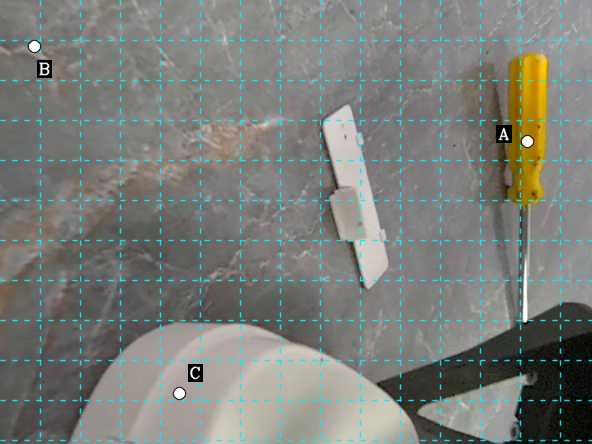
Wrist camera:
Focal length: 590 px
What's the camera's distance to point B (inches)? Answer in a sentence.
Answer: The camera is 4.5 inches from point B.
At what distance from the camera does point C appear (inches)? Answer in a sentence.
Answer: That's 4.2 inches.
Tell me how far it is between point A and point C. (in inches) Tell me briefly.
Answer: Around 9.5 inches, point to point.
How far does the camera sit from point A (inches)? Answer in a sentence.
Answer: Its depth is about 11.7 inches.
